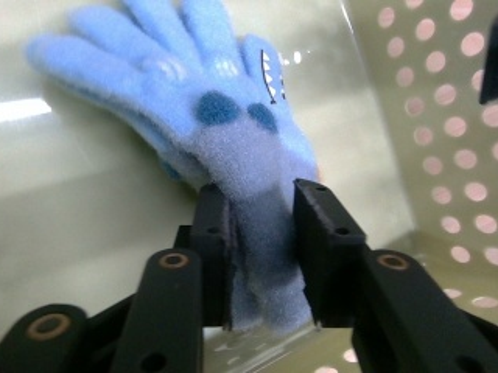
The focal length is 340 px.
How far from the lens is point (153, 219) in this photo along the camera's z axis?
134 millimetres

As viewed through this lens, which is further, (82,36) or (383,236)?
(383,236)

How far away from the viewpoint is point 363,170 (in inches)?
6.98

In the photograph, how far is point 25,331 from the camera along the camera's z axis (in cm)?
5.2

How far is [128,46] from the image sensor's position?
0.098 m

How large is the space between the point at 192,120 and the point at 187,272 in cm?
3.9

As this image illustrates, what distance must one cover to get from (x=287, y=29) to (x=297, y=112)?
1.70 inches

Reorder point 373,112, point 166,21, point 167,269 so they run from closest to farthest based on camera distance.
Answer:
point 167,269 < point 166,21 < point 373,112

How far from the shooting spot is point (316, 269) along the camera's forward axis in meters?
0.078

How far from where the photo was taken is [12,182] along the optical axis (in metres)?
0.114

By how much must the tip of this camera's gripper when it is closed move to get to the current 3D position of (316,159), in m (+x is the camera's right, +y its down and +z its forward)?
(0.029, -0.021, 0.054)

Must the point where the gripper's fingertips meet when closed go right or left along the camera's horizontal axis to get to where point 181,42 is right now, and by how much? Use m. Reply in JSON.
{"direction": "left", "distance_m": 0.026}

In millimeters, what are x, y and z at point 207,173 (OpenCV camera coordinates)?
(-11, -4, 92)

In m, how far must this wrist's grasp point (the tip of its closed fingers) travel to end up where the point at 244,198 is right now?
0.029

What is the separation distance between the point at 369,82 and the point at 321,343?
0.437 ft

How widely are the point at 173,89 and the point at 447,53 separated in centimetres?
12.3

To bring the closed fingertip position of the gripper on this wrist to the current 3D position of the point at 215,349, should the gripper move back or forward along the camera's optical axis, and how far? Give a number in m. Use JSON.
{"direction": "forward", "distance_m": 0.025}

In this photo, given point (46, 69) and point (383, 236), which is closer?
point (46, 69)

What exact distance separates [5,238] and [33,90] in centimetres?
5.4

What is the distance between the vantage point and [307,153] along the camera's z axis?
0.384 ft

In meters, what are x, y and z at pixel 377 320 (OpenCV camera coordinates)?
(0.024, 0.025, 0.064)

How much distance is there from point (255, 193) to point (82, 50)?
64 mm

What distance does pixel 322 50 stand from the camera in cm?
17.6

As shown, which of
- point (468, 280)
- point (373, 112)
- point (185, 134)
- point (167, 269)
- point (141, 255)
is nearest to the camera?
point (167, 269)

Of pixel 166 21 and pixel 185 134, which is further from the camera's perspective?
pixel 166 21

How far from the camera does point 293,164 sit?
4.30 inches

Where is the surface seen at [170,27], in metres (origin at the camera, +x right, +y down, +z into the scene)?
(-0.026, -0.052, 0.108)
